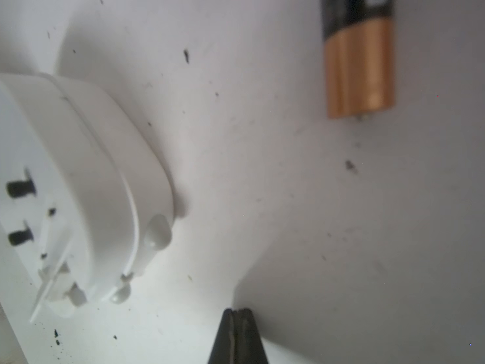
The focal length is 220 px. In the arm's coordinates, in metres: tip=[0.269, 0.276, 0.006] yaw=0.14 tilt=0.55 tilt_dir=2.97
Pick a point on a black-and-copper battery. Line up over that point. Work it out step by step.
Black-and-copper battery: pixel (358, 30)
Going straight down, the gripper lands at: (239, 313)
Error right in the picture ≈ 0.033 m
Error up in the picture ≈ 0.093 m
Picture right, in the arm's axes = (cos(yaw), sin(yaw)) = (cos(0.14), sin(0.14)) = (0.990, 0.140)
Picture up, in the arm's axes = (-sin(yaw), cos(yaw)) = (-0.140, 0.990)
Move = error right × picture right + error up × picture up = 0.033 × (0.990, 0.140) + 0.093 × (-0.140, 0.990) = (0.020, 0.097) m
Target = tip + move = (0.269, 0.276) + (0.020, 0.097) = (0.289, 0.373) m
Length of the move = √(0.020² + 0.097²) = 0.099 m
Already lined up (within 0.02 m)? 0.099 ≥ 0.02, so no
